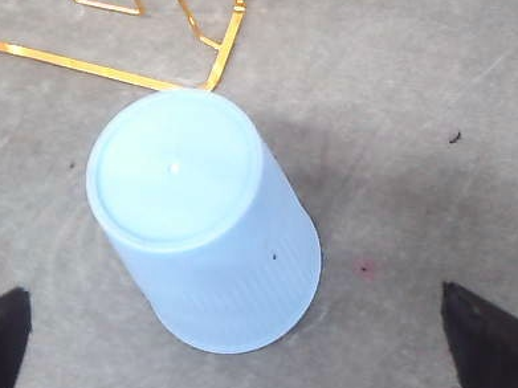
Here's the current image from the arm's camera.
I'd like to know the width of the blue cup at (194,203).
2.4 inches
distance from camera to the blue cup at (194,203)?
7.0 inches.
